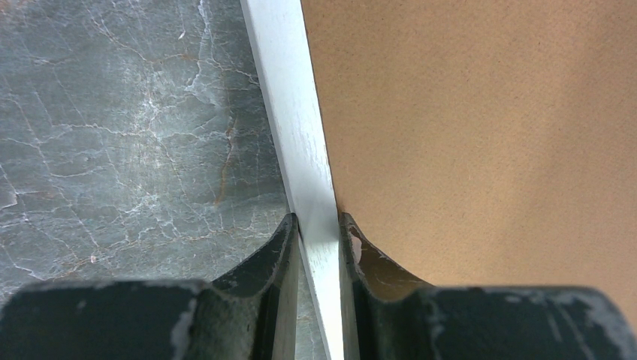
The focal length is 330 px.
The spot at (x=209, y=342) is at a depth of 0.03 m.
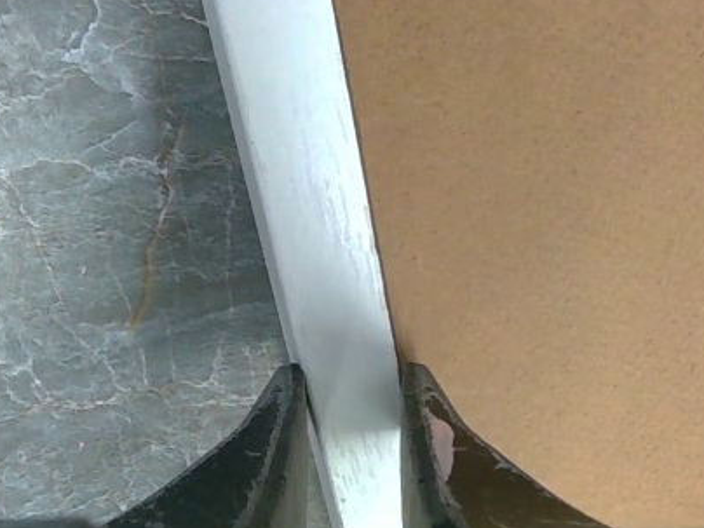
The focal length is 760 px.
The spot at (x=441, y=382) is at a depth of 0.16 m.
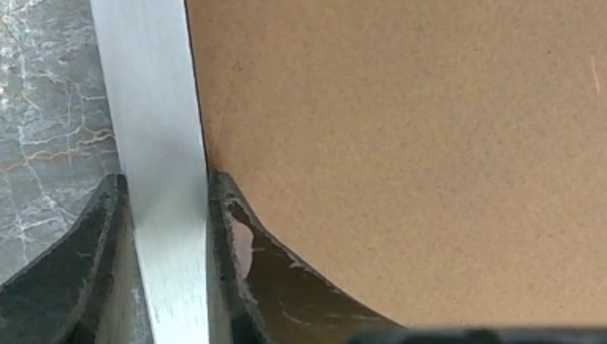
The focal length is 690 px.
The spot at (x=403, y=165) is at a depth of 0.17 m.
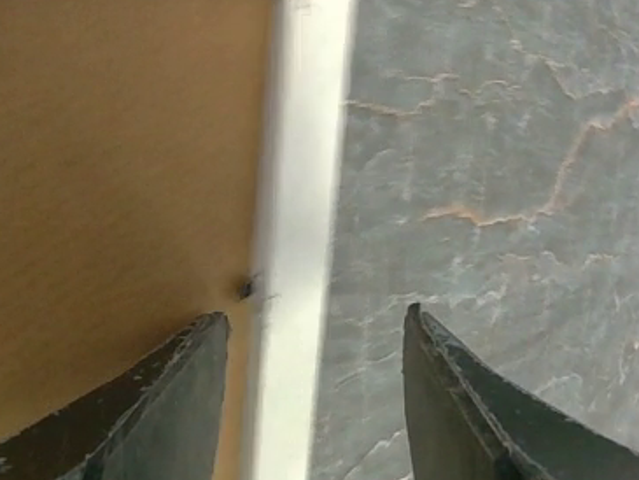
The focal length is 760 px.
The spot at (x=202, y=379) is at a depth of 0.13 m.
